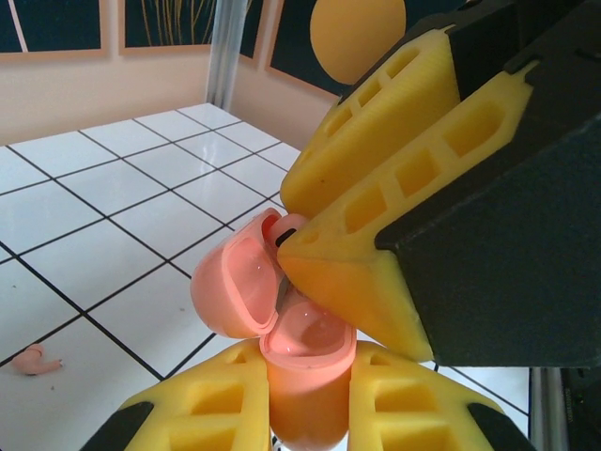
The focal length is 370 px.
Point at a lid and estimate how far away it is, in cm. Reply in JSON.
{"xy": [235, 287], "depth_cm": 7.5}
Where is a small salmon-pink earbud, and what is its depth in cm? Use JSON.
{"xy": [28, 362], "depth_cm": 28.2}
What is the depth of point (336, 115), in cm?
11.4
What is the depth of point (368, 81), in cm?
11.0
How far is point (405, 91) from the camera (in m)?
0.10
